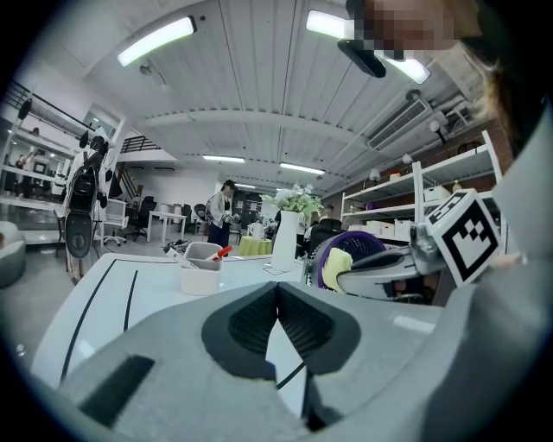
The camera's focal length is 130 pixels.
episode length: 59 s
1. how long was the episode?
The episode was 59 s long.
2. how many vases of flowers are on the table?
just one
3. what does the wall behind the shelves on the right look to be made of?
red brick
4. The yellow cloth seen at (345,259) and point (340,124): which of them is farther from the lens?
point (340,124)
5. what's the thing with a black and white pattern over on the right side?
It's a cube with a fiducial-style marker on it, attached to another gripper.
